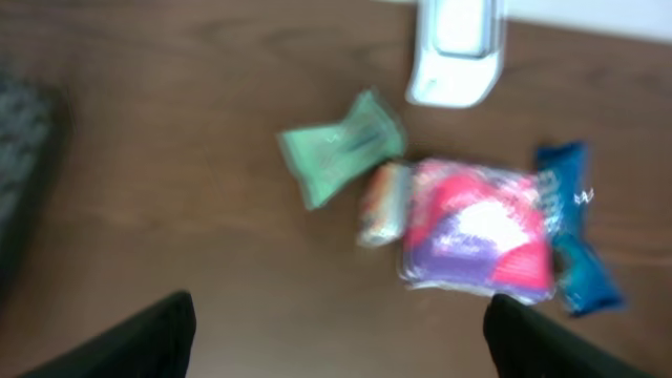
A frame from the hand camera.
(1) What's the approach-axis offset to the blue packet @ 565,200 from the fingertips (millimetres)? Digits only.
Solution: 263
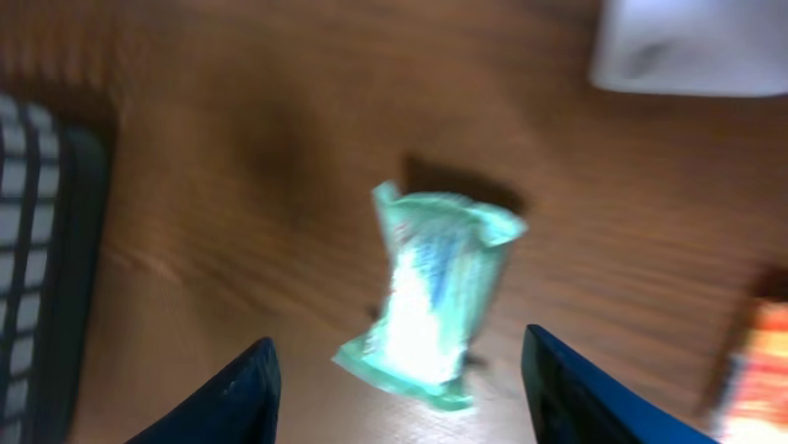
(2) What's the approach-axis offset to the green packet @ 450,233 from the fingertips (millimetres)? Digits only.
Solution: 110
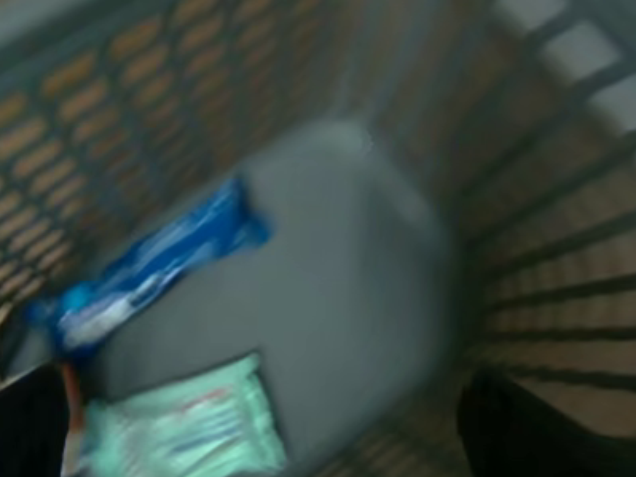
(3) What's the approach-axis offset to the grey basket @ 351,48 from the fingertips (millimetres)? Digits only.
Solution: 321
